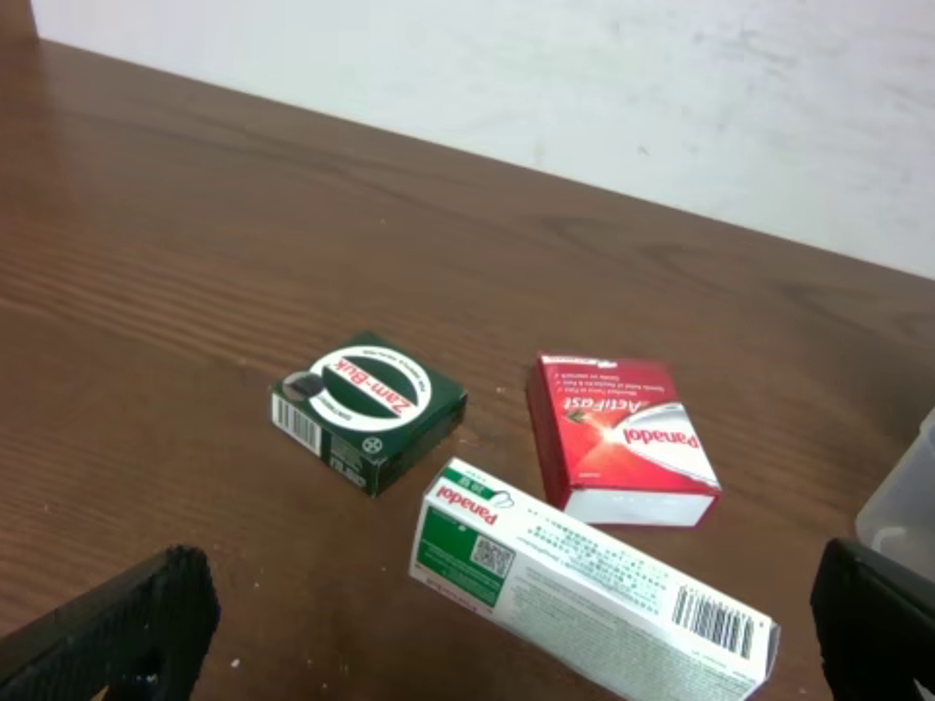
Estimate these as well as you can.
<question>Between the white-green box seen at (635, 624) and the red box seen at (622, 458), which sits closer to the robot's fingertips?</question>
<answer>The white-green box</answer>
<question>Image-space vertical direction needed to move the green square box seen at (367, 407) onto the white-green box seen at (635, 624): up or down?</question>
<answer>Down</answer>
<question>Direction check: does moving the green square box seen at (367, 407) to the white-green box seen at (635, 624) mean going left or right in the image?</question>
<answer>Right</answer>
